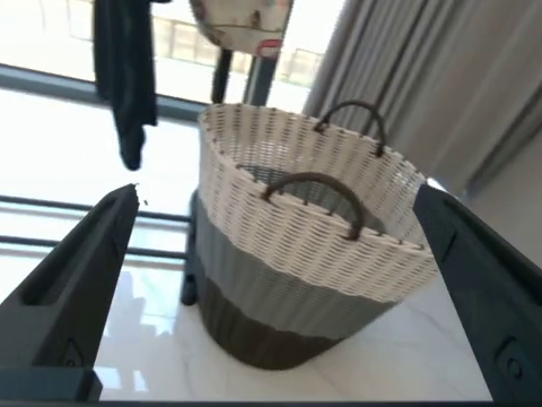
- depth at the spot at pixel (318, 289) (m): 0.757
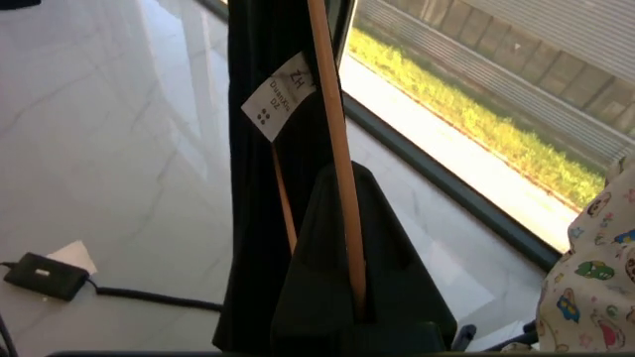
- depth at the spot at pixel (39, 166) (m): 1.082
